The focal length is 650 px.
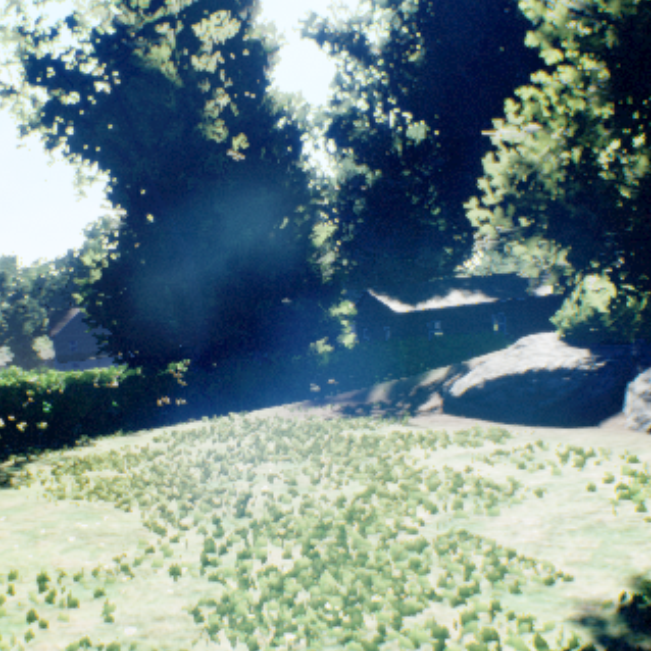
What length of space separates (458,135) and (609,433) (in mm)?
34498

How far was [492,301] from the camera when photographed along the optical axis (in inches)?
1908

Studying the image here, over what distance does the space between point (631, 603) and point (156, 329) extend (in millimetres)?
28953

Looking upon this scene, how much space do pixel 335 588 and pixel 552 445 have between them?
5520mm

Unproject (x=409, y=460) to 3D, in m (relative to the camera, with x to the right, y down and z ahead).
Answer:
(1.11, 1.89, 9.41)

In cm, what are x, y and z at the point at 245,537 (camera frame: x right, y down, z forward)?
(-81, 208, 634)

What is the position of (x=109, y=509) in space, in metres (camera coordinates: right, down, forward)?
(-2.76, 2.32, 7.97)

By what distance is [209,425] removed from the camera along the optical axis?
1567cm

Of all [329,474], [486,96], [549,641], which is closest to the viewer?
[549,641]

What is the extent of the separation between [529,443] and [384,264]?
61.4 metres

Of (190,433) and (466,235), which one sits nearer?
(190,433)

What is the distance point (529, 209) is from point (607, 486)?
10.2 ft

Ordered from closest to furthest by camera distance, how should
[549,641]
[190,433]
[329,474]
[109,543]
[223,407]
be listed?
1. [549,641]
2. [109,543]
3. [329,474]
4. [190,433]
5. [223,407]

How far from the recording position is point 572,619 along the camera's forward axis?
4241 mm

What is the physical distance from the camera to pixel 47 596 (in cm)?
498

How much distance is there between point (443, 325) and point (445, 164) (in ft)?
37.9

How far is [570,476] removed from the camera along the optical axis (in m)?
7.73

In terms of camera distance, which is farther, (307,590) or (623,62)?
(623,62)

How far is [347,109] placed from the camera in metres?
45.3

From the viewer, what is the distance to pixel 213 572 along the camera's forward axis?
5.31m

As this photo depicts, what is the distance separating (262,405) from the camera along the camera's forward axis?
2614cm

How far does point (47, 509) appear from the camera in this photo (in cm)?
801

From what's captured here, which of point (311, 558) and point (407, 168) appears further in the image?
point (407, 168)
